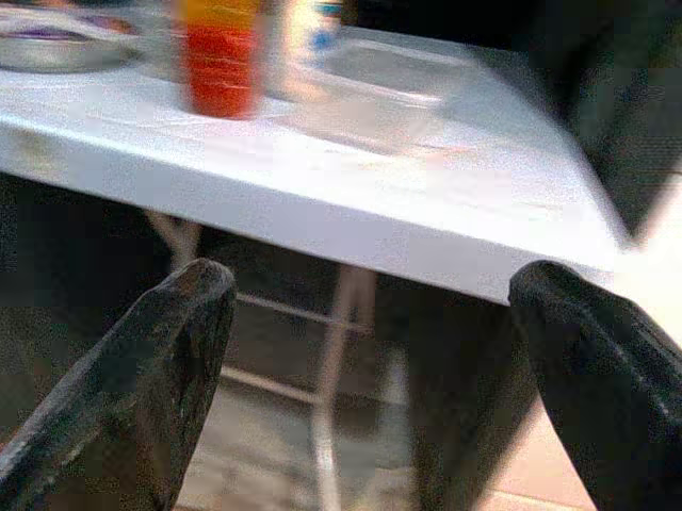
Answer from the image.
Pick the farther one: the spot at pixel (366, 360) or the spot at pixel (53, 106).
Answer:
the spot at pixel (366, 360)
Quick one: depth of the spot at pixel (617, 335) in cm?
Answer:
about 6.6 cm
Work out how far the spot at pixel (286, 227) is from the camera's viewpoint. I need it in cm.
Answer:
about 24.7 cm
